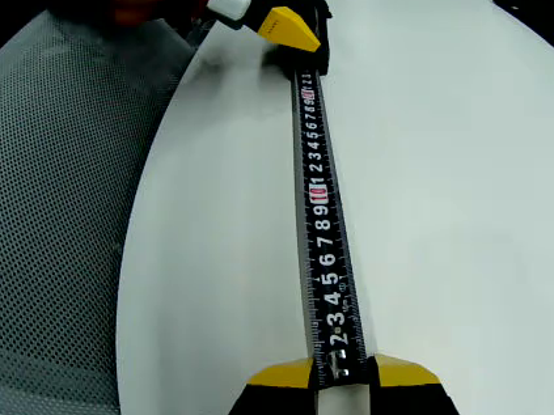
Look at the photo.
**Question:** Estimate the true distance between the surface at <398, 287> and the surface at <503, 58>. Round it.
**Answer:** roughly 0.31m

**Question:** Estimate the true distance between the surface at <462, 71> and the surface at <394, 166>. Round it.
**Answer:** roughly 0.16m

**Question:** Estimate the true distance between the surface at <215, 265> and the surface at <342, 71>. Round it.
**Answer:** roughly 0.20m

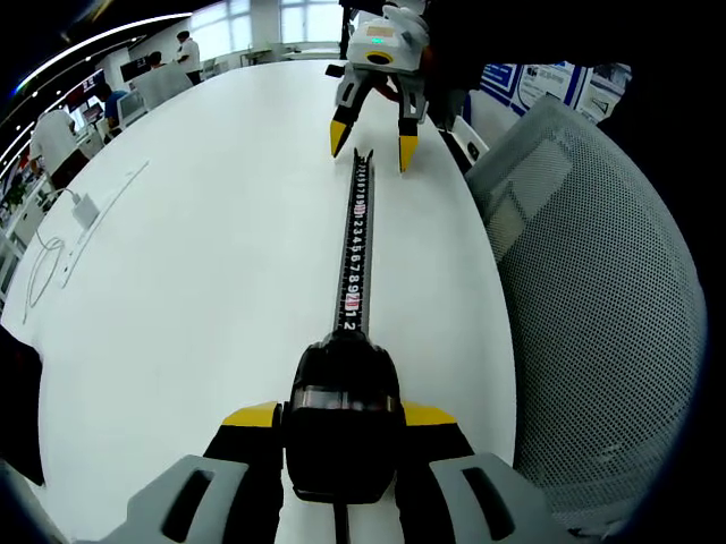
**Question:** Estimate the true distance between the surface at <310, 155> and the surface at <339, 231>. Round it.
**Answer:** roughly 0.15m

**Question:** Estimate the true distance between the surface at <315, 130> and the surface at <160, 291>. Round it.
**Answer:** roughly 0.34m

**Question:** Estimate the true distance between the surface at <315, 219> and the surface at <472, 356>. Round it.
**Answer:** roughly 0.19m

